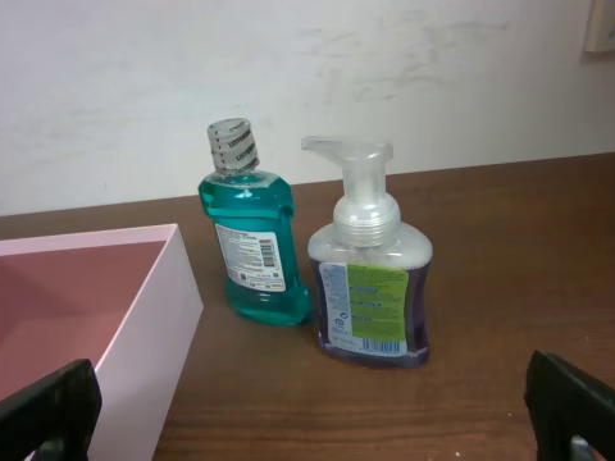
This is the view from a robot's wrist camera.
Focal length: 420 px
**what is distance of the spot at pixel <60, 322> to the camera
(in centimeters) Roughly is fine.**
Its depth is about 40cm.

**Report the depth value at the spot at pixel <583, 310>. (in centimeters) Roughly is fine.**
Around 34cm.

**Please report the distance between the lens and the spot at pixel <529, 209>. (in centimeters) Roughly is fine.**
Roughly 49cm.

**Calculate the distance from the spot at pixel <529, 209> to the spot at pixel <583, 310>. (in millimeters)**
Estimated: 178mm.

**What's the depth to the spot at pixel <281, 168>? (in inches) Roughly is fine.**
Roughly 24in.

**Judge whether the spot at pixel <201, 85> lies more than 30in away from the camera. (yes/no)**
no

